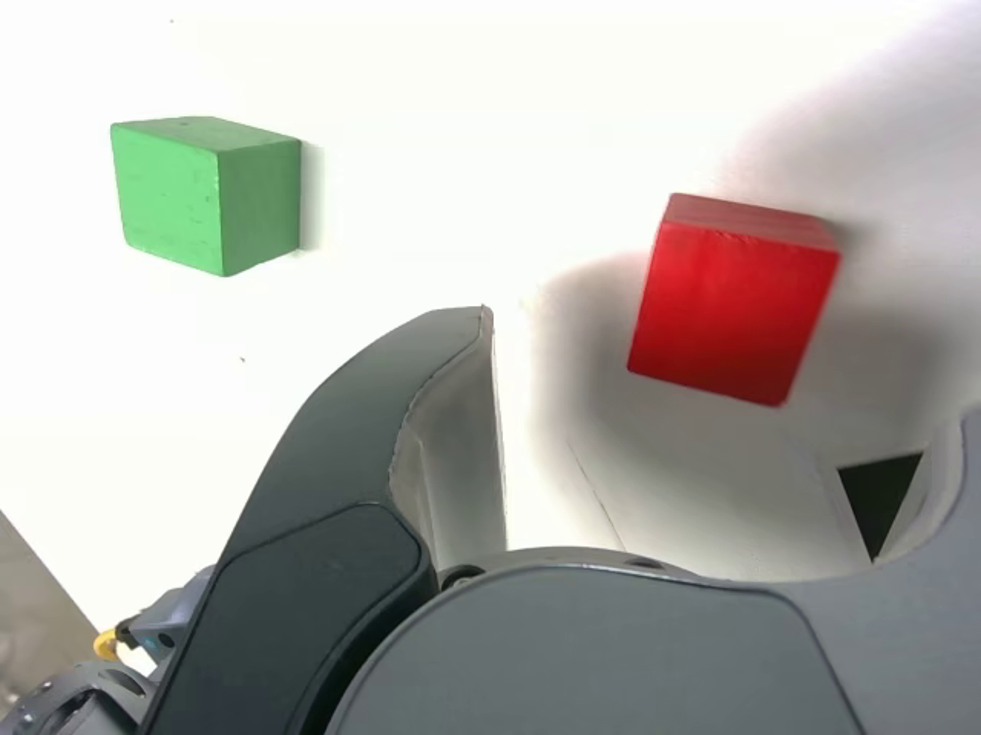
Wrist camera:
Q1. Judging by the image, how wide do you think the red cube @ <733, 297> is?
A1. 4.0 cm

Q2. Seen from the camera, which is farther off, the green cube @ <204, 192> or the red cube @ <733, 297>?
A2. the green cube

